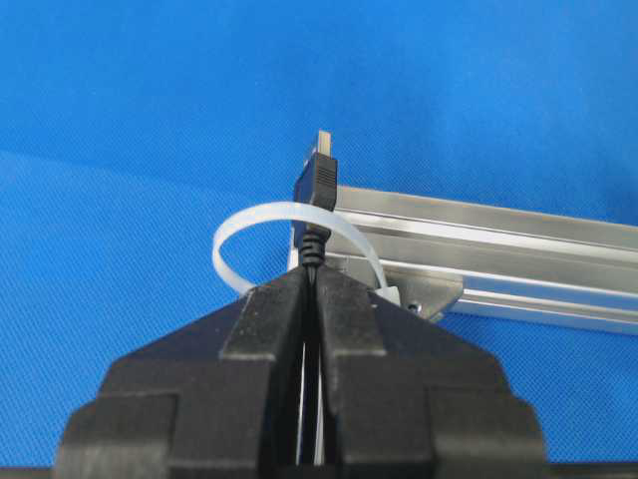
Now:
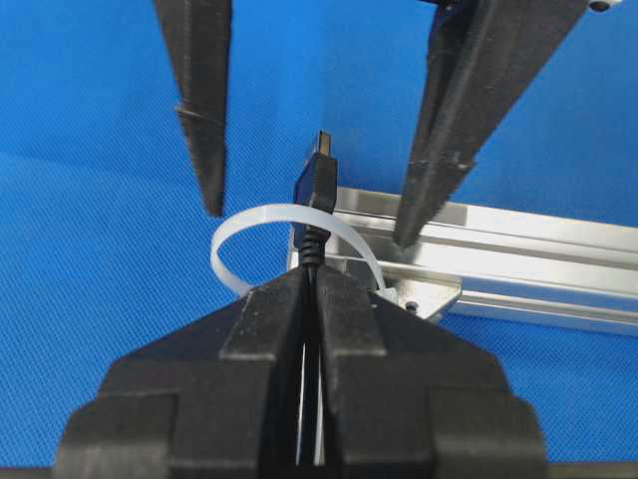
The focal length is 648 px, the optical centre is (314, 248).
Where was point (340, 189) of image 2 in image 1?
[341, 188]
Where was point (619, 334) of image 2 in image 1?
[620, 334]
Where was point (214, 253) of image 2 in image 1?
[216, 252]
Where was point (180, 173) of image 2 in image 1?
[182, 171]
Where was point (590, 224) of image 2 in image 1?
[592, 223]
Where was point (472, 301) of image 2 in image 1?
[473, 300]
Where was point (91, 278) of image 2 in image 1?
[92, 277]
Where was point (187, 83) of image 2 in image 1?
moved
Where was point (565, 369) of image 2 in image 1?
[567, 369]
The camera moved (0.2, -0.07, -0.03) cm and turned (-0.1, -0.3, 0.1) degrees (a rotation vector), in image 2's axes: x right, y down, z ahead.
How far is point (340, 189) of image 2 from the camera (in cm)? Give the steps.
In image 1: (341, 188)
Lens distortion: small
Corrected for the turn = (341, 188) rotated by (0.1, 0.3, -0.1) degrees = (344, 187)
Disparity in x = 344 - 340 = 4 px, too small to triangulate
Depth ≈ 21.6 cm
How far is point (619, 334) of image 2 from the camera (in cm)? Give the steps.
In image 1: (620, 334)
Lens distortion: small
Corrected for the turn = (620, 334) rotated by (0.1, 0.3, -0.1) degrees = (624, 333)
Disparity in x = 624 - 619 = 5 px, too small to triangulate
Depth ≈ 23.3 cm
